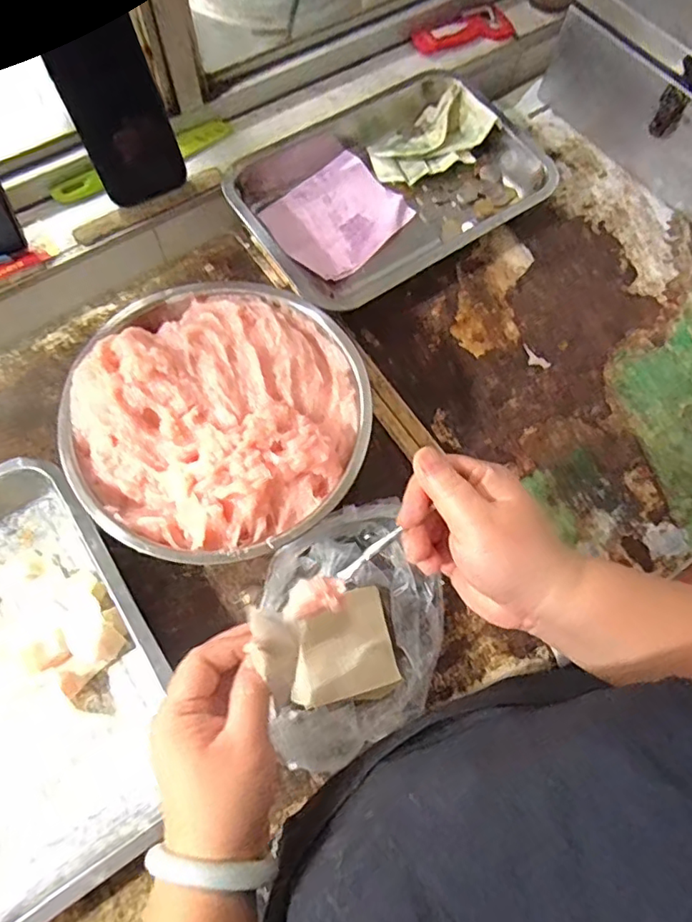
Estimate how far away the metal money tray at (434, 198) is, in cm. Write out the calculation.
Endpoints: (263, 254), (506, 116)
True size ~ 29.7 cm
Size in the image = sqrt((506 - 263)**2 + (254 - 116)**2) = 279 px
Focal length ~ 560 px
Distance = focal length * true size / size in the image = 560 * 29.7 / 279 = 59.6 cm
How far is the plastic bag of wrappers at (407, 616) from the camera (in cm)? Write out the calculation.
Endpoints: (342, 507), (341, 770)
True size ~ 20.9 cm
Size in the image = sqrt((342 - 341)**2 + (770 - 507)**2) = 263 px
Distance = focal length * true size / size in the image = 560 * 20.9 / 263 = 44.5 cm
